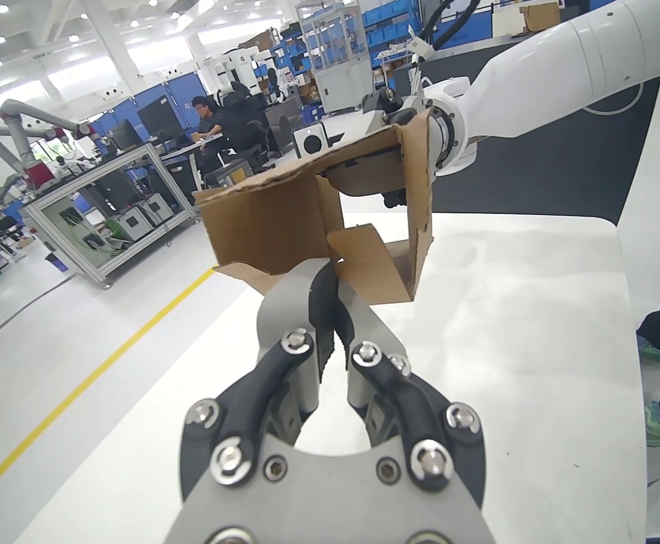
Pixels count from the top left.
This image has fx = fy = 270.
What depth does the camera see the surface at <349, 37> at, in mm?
Estimated at 4992 mm.
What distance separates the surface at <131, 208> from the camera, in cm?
It's roughly 252.6 cm from the lens.
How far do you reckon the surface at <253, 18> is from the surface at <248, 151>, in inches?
Straight line: 187.9 in.
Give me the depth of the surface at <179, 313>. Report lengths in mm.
Somewhere near 1748 mm.
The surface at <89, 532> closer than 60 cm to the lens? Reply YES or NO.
YES
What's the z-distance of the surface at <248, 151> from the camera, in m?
It's about 3.308 m away.
